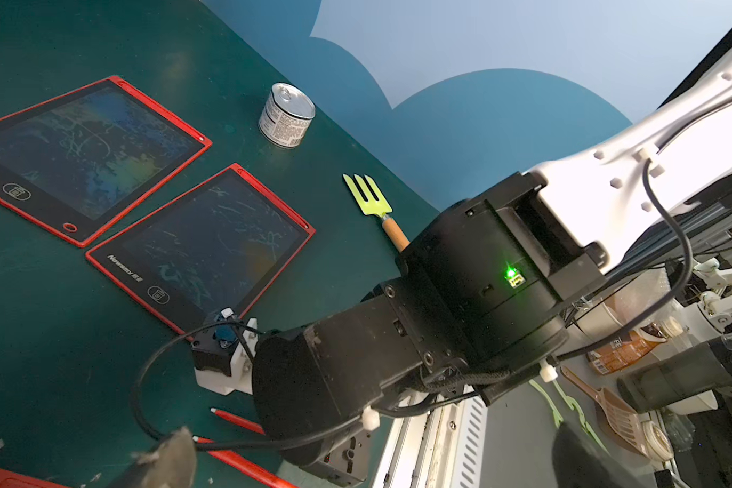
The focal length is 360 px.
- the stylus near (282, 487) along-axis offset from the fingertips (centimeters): 12
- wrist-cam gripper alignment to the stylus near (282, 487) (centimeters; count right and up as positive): [-8, -23]
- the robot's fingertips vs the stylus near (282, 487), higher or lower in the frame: higher
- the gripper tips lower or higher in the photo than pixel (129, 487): higher
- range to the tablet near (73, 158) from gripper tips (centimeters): 43
